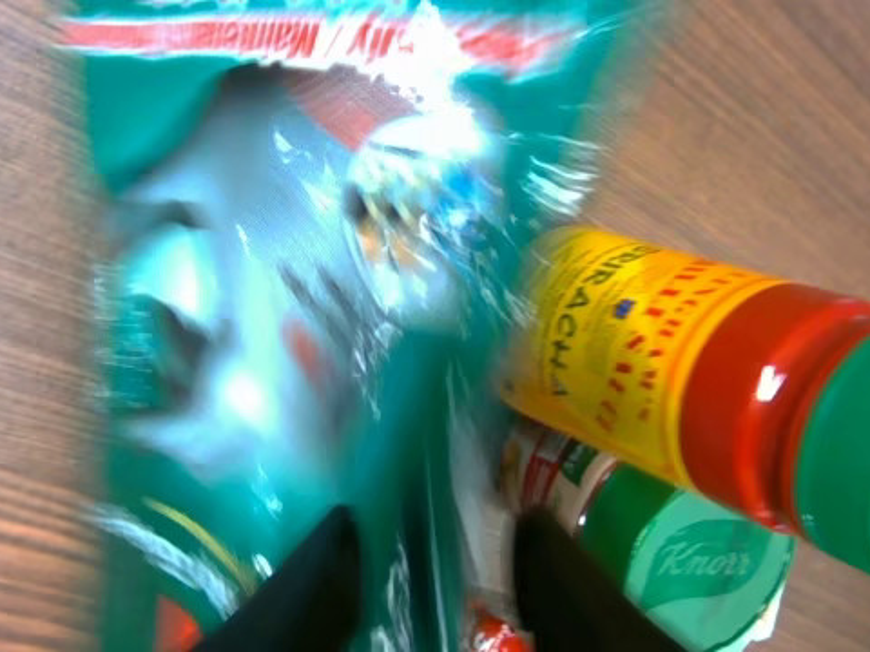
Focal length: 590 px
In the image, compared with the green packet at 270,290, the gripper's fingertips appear lower.
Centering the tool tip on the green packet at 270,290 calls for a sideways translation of 4.6 centimeters left.
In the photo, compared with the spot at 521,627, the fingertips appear higher.
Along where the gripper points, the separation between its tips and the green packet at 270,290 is 7.5 centimeters.
